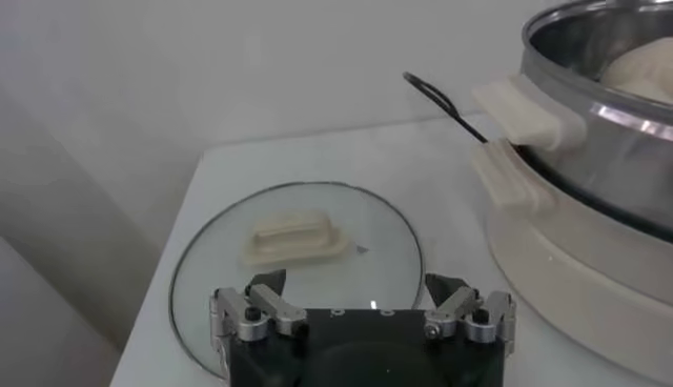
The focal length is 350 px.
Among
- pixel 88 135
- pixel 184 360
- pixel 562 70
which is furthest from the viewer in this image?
pixel 88 135

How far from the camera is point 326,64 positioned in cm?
54.1

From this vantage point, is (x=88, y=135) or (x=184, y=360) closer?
(x=184, y=360)

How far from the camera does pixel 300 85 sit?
0.559 metres

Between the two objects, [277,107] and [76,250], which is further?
[76,250]

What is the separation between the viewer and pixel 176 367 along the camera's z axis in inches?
12.53

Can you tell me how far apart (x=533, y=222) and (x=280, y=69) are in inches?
16.47

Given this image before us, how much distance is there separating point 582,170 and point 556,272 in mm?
100

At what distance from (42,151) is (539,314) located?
75.3cm

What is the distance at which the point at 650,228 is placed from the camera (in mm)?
211

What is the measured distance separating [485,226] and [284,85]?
14.46 inches

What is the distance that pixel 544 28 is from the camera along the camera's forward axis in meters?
0.311

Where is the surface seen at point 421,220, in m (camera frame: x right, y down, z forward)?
(0.104, 0.032, 0.437)

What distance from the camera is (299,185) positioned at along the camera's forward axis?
50.0cm

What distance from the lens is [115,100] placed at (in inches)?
21.15

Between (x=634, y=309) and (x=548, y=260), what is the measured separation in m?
0.063

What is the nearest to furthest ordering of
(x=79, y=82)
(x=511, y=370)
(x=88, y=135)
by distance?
(x=511, y=370) → (x=79, y=82) → (x=88, y=135)

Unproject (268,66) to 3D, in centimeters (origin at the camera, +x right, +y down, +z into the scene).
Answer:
(-10.8, -19.9, 53.5)

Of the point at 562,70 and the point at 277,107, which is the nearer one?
the point at 562,70

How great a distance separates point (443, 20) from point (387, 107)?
0.156m

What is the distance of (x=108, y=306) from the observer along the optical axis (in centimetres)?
82.0

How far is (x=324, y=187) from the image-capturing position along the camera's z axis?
19.47 inches

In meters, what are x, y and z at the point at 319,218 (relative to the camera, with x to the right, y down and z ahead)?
(-0.020, 0.024, 0.366)
